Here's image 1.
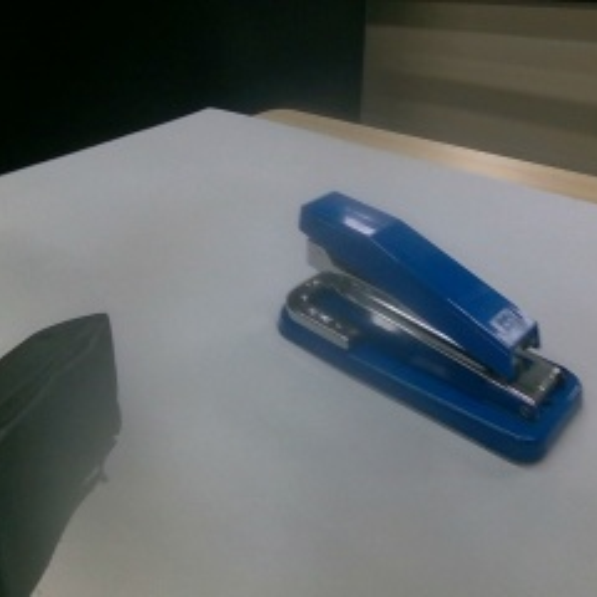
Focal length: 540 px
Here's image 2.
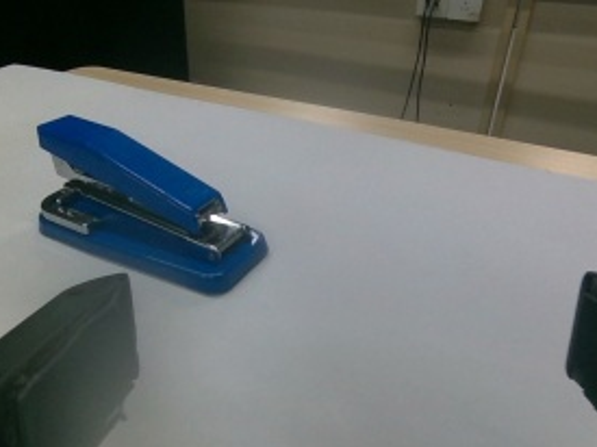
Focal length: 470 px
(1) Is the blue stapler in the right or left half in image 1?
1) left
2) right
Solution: 2
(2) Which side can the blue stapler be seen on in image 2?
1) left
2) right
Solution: 1
